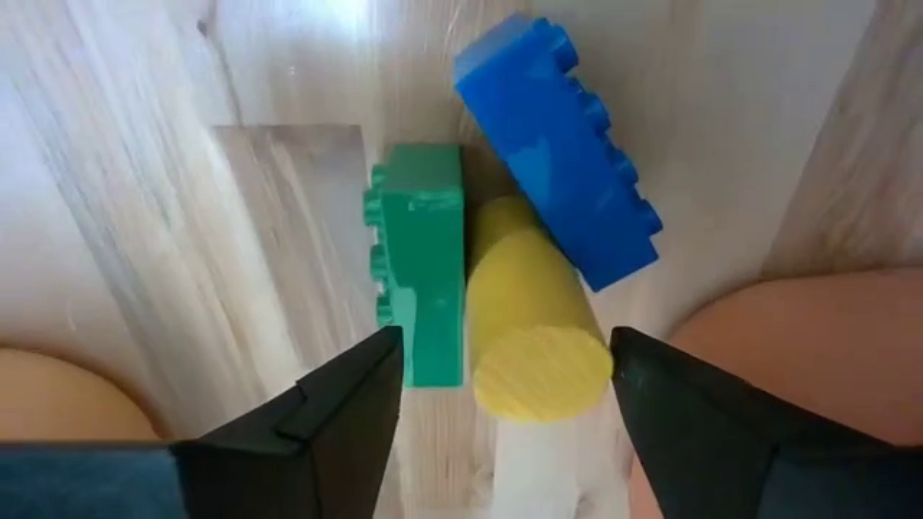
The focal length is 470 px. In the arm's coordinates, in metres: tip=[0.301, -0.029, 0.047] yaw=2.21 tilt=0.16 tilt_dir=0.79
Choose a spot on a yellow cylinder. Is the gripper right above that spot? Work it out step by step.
Yellow cylinder: at (527, 325)
Where the gripper would land: (509, 345)
Error right in the image ≈ 0.002 m
Error up in the image ≈ 0.016 m
Image right, in the arm's axes = (cos(yaw), sin(yaw)) = (cos(2.21), sin(2.21)) = (-0.597, 0.803)
Image up, in the arm's axes = (-sin(yaw), cos(yaw)) = (-0.803, -0.597)
Move = error right × image right + error up × image up = 0.002 × (-0.597, 0.803) + 0.016 × (-0.803, -0.597) = (-0.014, -0.008) m
New position = tip + move = (0.301, -0.029) + (-0.014, -0.008) = (0.287, -0.037) m
Length of the move = √((-0.014)² + (-0.008)²) = 0.016 m
Lined up (within 0.02 m)? 0.016 < 0.02, so yes
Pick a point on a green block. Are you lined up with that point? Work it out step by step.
Green block: at (418, 274)
Where the gripper would land: (509, 345)
Error right in the image ≈ -0.020 m
Error up in the image ≈ 0.013 m
Image right, in the arm's axes = (cos(yaw), sin(yaw)) = (cos(2.21), sin(2.21)) = (-0.597, 0.803)
Image up, in the arm's axes = (-sin(yaw), cos(yaw)) = (-0.803, -0.597)
Move = error right × image right + error up × image up = -0.020 × (-0.597, 0.803) + 0.013 × (-0.803, -0.597) = (0.002, -0.024) m
New position = tip + move = (0.301, -0.029) + (0.002, -0.024) = (0.303, -0.053) m
Length of the move = √(0.002² + (-0.024)²) = 0.024 m
Lined up (within 0.02 m)? 0.024 ≥ 0.02, so no
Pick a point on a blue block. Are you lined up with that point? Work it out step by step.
Blue block: at (555, 144)
Where the gripper would land: (509, 345)
Error right in the image ≈ 0.009 m
Error up in the image ≈ 0.044 m
Image right, in the arm's axes = (cos(yaw), sin(yaw)) = (cos(2.21), sin(2.21)) = (-0.597, 0.803)
Image up, in the arm's axes = (-sin(yaw), cos(yaw)) = (-0.803, -0.597)
Move = error right × image right + error up × image up = 0.009 × (-0.597, 0.803) + 0.044 × (-0.803, -0.597) = (-0.041, -0.019) m
New position = tip + move = (0.301, -0.029) + (-0.041, -0.019) = (0.260, -0.048) m
Length of the move = √((-0.041)² + (-0.019)²) = 0.045 m
Lined up (within 0.02 m)? 0.045 ≥ 0.02, so no
